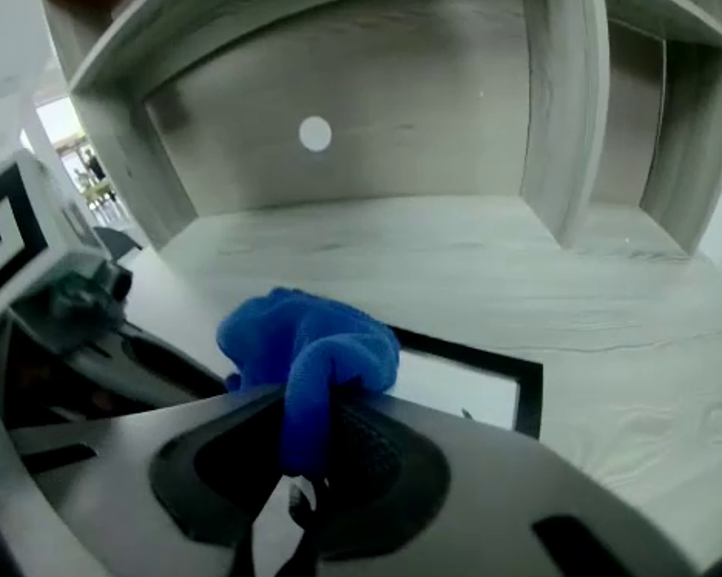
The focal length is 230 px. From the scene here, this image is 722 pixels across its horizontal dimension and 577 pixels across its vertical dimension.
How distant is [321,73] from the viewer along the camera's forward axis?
22.8 cm

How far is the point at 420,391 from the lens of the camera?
0.141 m

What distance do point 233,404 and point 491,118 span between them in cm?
38.4

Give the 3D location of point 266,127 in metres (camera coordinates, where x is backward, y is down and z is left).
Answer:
(-0.285, -0.248, 0.136)

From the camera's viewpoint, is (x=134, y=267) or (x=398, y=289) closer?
(x=398, y=289)

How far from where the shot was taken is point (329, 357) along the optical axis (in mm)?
99

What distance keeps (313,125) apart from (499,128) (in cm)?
25.6

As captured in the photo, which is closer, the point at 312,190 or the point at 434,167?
the point at 434,167

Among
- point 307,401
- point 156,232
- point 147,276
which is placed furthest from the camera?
point 156,232

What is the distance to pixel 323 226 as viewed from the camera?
31.2 cm

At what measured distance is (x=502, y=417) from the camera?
4.89 inches

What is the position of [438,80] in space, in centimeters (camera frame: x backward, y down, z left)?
(-22.6, -24.9, -11.1)

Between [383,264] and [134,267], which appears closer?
[383,264]

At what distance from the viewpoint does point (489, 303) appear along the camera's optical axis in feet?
0.635

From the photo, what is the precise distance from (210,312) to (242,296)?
3.9cm

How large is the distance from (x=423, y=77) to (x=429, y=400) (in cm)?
33.6

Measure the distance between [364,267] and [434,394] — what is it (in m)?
0.139

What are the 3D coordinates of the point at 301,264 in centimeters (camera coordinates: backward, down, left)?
(-25.5, -2.6, 6.6)

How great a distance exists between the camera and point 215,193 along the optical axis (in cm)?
37.6

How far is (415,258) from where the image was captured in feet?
0.800

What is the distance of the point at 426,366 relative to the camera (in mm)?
152

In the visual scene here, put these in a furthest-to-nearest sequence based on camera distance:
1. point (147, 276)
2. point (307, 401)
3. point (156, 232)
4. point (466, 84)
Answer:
point (156, 232) > point (147, 276) > point (466, 84) > point (307, 401)

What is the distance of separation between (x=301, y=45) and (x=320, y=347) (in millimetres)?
353
